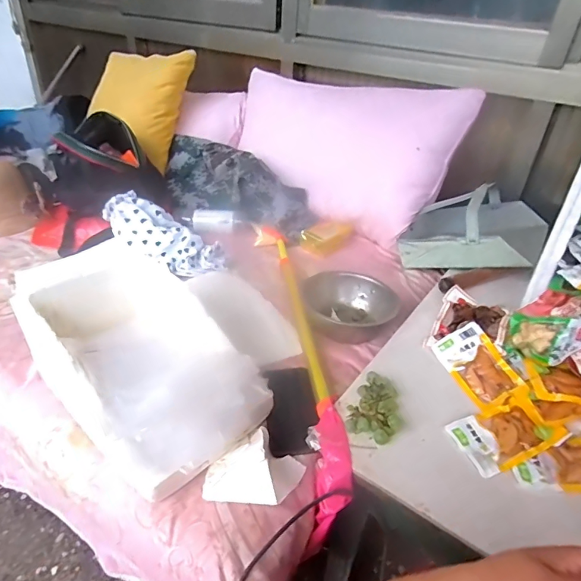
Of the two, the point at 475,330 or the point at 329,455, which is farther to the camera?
the point at 475,330

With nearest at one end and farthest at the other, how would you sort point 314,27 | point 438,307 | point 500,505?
1. point 500,505
2. point 438,307
3. point 314,27

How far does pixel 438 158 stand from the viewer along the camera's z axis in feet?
3.394

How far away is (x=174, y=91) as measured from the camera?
46.92 inches

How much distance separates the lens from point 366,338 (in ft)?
2.636

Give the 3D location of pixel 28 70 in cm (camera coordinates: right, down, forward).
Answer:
(-119.2, -100.0, 197.9)

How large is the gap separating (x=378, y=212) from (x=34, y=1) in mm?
1821

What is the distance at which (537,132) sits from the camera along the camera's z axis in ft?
3.274

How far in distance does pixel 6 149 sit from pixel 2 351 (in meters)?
1.140

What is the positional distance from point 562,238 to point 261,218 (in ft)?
2.212

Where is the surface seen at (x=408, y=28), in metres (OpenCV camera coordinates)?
(0.301, -0.669, 1.113)

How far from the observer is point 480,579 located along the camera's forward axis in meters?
0.258

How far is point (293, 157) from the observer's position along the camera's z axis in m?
1.211

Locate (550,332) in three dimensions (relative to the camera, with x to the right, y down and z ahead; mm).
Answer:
(393, 63, 659)

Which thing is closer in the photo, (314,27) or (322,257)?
(322,257)

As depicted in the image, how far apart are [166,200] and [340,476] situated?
2.762 feet

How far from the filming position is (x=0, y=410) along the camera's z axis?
0.673 metres

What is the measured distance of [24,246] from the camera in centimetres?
105.2

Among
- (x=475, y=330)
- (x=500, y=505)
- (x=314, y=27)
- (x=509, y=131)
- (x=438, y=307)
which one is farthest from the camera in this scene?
(x=314, y=27)

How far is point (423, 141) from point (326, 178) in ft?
0.857

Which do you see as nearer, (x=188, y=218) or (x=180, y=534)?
(x=180, y=534)

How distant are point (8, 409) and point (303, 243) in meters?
0.694

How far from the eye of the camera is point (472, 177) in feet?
3.923
